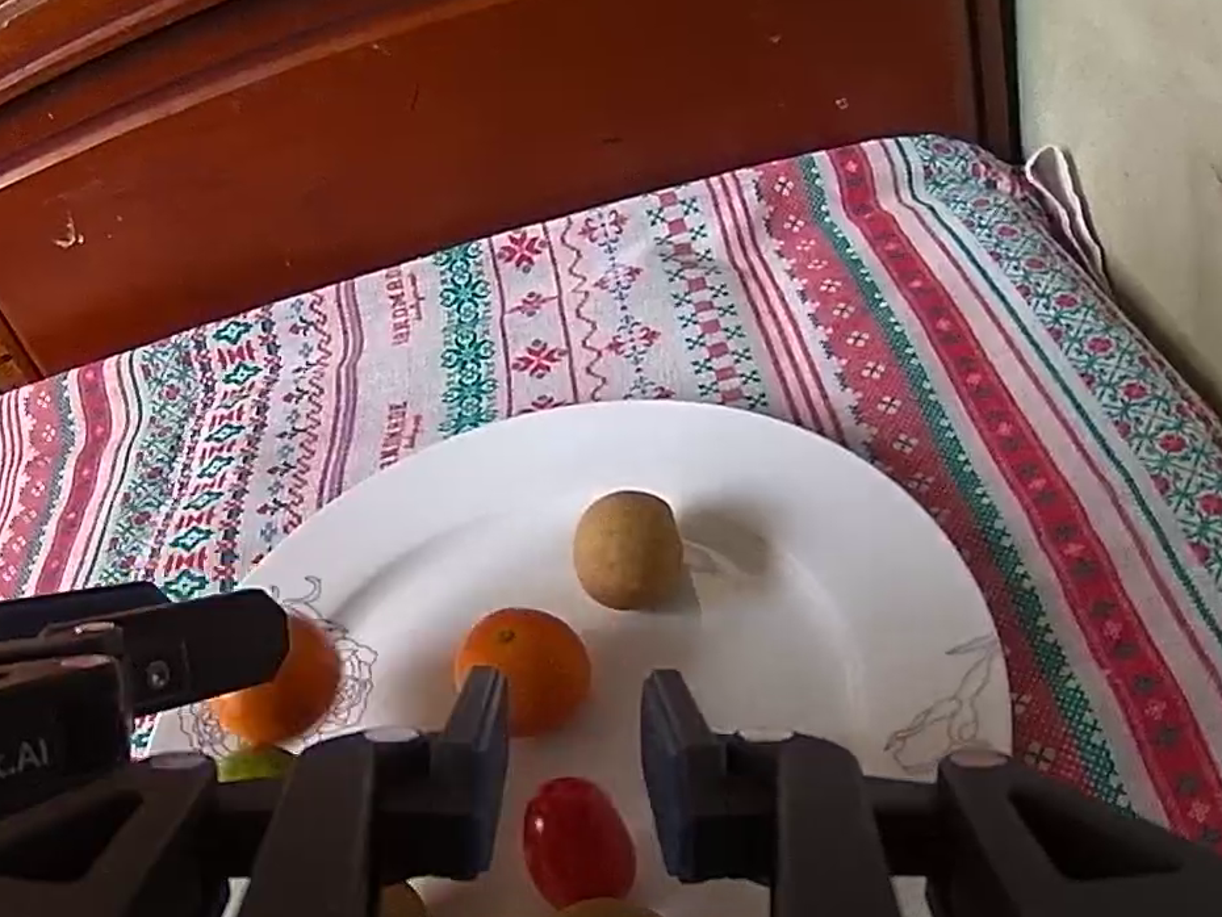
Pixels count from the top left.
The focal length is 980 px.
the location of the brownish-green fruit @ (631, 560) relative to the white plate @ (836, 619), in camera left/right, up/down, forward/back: 0.047 metres to the left, 0.013 metres up and 0.009 metres forward
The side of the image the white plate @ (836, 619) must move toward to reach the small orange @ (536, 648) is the left.
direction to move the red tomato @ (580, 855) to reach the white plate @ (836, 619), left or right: right
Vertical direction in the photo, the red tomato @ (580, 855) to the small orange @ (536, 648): up.
